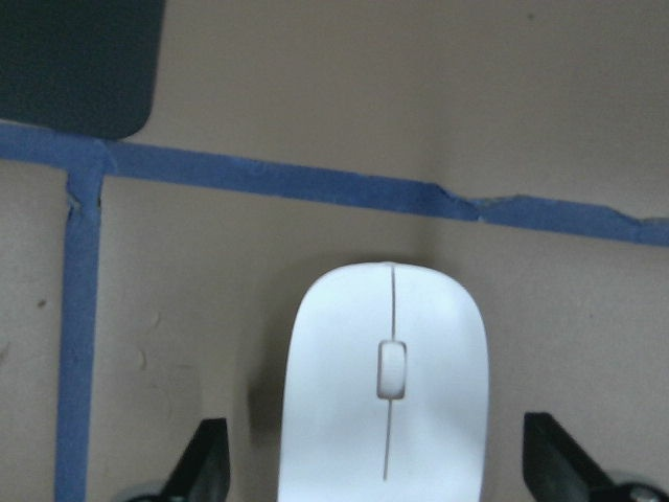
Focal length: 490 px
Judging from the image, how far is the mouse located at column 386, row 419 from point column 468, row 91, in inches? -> 3.8 in
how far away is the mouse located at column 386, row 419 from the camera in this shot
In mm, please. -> 134 mm
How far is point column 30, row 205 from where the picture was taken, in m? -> 0.140 m
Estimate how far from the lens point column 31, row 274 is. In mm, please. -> 144 mm
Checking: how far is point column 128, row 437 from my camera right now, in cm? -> 15.4 cm
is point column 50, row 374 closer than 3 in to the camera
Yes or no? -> no
